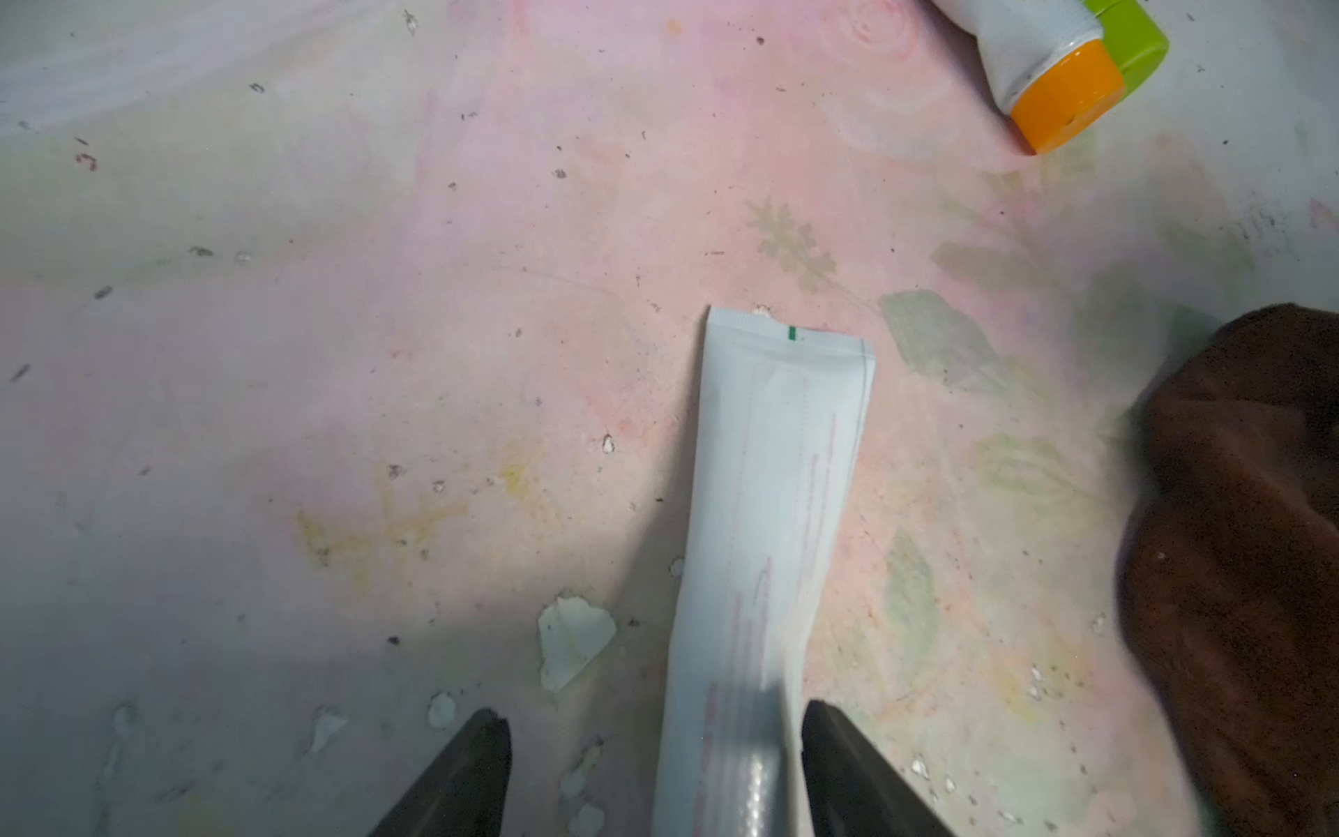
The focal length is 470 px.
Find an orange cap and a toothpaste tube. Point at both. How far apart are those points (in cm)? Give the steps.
Orange cap: pixel (1065, 95), depth ≈ 16.7 cm
Toothpaste tube: pixel (775, 506), depth ≈ 11.9 cm
Gap across the image ≈ 17.4 cm
Depth gap = 16.7 − 11.9 = 4.8 cm
Distance = √(gap across the image² + depth gap²) = √(17.4² + 4.8²) = 18.0 cm
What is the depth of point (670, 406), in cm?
13.2
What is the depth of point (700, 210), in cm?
14.9
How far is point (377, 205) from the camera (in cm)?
12.6
